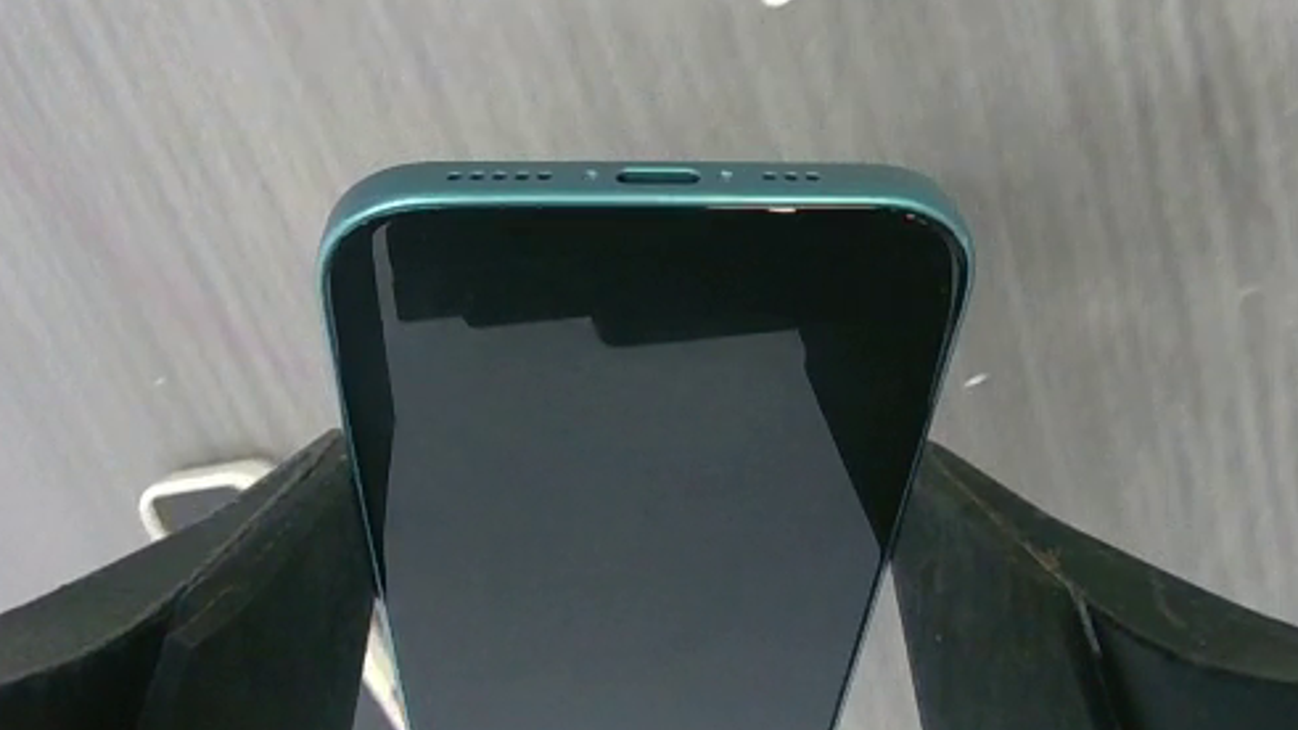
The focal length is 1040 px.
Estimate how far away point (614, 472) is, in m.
0.124
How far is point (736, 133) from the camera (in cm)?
19.7
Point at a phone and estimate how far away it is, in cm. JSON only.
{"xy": [638, 387], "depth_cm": 11.6}
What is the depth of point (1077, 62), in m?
0.163
